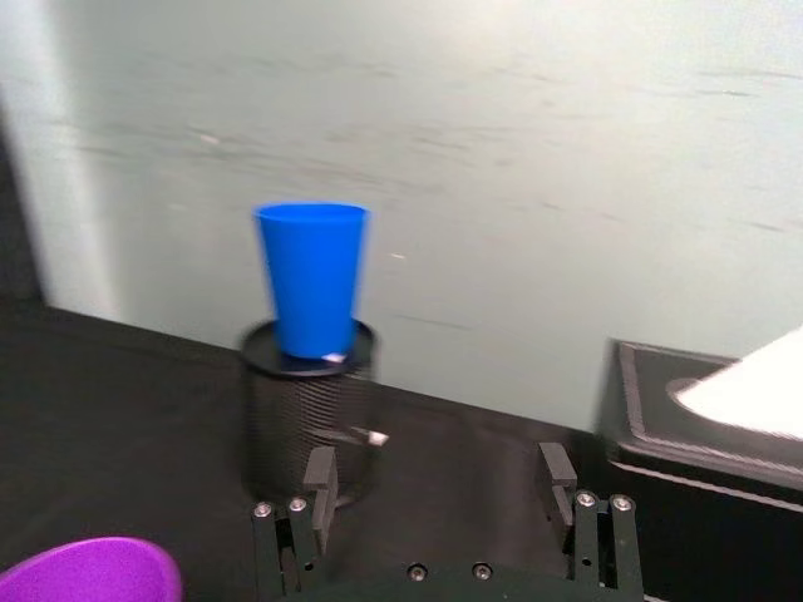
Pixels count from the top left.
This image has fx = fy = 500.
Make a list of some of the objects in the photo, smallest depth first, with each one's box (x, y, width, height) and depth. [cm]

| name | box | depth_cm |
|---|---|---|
| purple cup | [0, 537, 181, 65] | 18.1 |
| black box | [597, 341, 206, 261] | 21.3 |
| blue plastic cup | [255, 203, 114, 156] | 25.6 |
| black mesh pen holder | [240, 321, 135, 183] | 27.3 |

